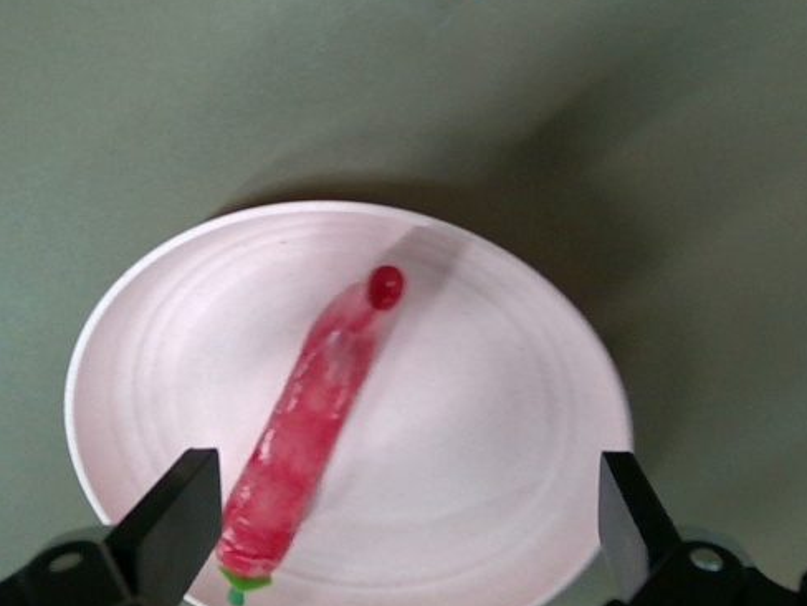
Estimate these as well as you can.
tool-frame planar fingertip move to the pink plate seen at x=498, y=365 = 2.6 cm to the right, 0.7 cm up
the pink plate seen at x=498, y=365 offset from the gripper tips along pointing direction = 6.2 cm
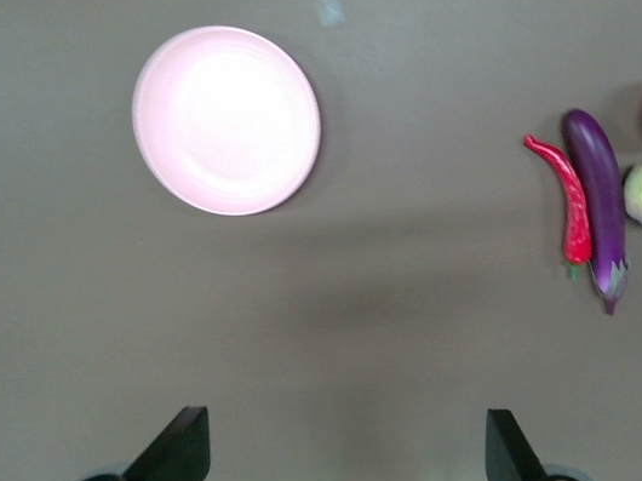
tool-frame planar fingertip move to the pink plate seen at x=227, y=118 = 15.9 cm to the left, 16.7 cm up
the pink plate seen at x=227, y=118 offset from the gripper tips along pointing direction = 37.1 cm
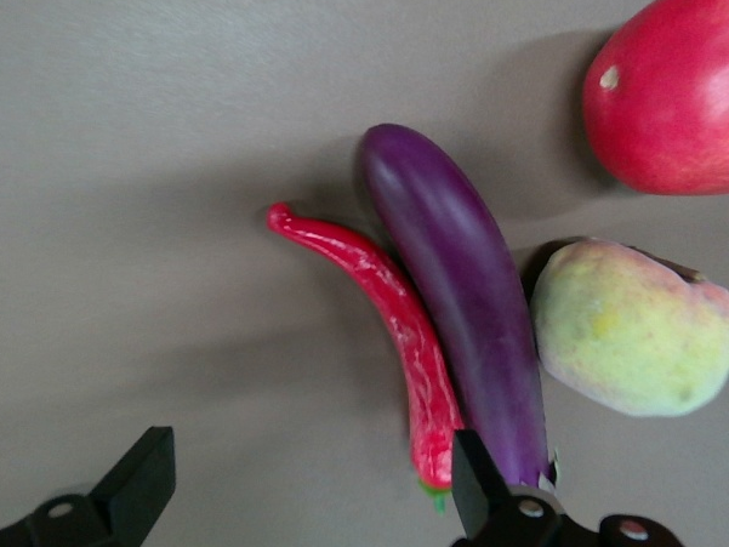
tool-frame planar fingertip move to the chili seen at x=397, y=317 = 3.3 cm to the right, 3.4 cm up
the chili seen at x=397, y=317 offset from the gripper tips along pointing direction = 4.4 cm
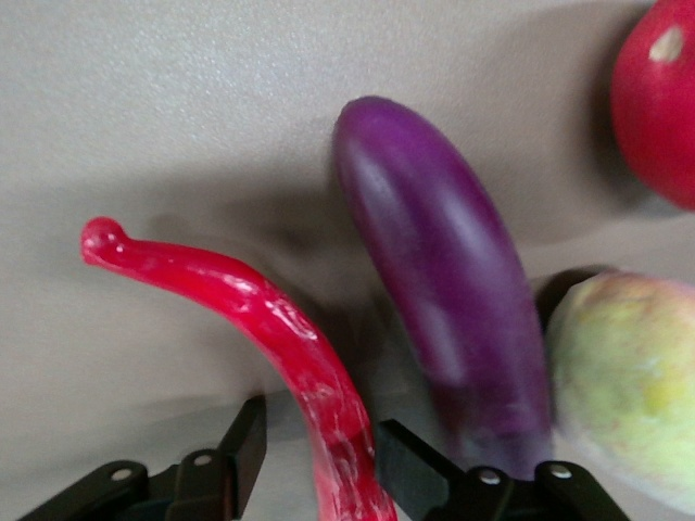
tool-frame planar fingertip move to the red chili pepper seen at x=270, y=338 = 1.3 cm to the left, 4.5 cm up
